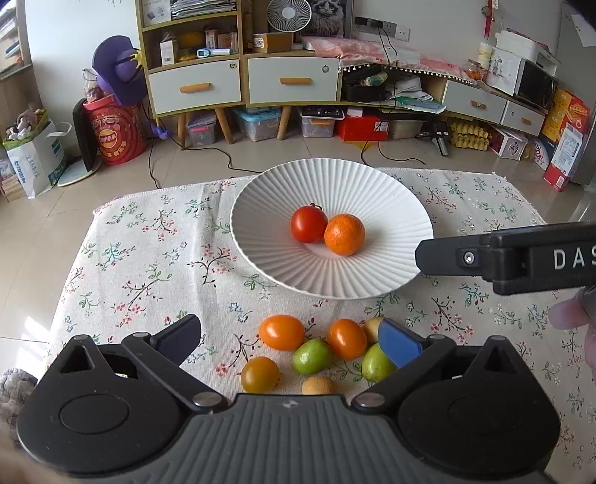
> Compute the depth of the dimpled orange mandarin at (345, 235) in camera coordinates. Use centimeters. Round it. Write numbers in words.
Twenty-six centimetres
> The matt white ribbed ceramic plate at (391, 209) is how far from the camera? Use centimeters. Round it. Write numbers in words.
Thirty centimetres
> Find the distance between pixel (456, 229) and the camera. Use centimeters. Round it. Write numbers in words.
Thirty-three centimetres
